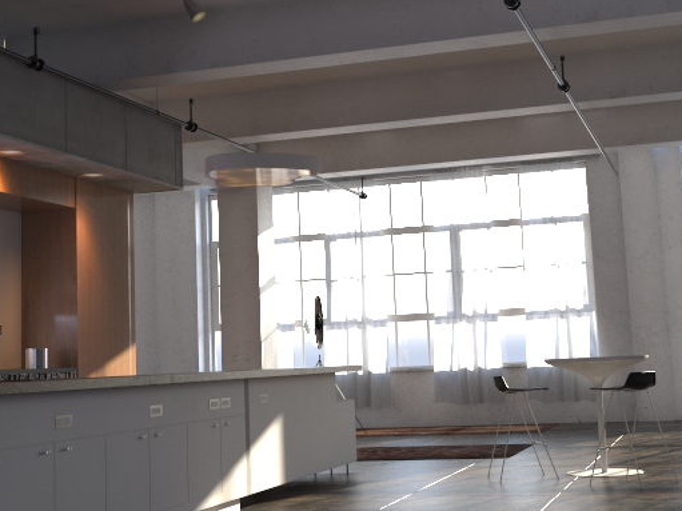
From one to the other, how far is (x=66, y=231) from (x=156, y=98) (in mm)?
3013

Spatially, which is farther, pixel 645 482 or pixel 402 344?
pixel 402 344

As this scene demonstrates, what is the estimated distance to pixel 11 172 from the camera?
9.49 metres

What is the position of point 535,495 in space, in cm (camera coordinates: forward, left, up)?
(846, -138, -169)

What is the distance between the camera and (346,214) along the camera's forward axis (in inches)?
720

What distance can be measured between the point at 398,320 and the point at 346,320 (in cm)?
79

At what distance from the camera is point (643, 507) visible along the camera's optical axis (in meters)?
7.58

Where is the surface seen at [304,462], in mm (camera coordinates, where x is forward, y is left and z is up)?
(9450, 283, -1629)

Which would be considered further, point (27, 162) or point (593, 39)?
point (593, 39)

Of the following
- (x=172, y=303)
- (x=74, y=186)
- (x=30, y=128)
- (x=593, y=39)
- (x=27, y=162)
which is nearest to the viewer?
(x=30, y=128)

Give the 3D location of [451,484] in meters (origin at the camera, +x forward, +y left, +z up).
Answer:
(9.41, -0.87, -1.80)

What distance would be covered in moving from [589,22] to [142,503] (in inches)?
191

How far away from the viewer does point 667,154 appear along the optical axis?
1691cm

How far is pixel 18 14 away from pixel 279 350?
9524 millimetres

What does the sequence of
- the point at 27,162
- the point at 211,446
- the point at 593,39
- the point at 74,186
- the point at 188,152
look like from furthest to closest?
the point at 188,152 > the point at 593,39 > the point at 74,186 > the point at 27,162 > the point at 211,446

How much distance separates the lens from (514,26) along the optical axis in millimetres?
9074

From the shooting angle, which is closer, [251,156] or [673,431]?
[251,156]

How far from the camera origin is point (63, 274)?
10.4 meters

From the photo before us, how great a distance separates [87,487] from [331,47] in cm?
455

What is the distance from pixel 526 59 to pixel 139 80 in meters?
4.09

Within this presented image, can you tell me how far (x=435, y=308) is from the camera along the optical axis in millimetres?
17676

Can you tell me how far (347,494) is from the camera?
29.8ft

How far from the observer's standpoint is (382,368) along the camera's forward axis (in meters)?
17.8
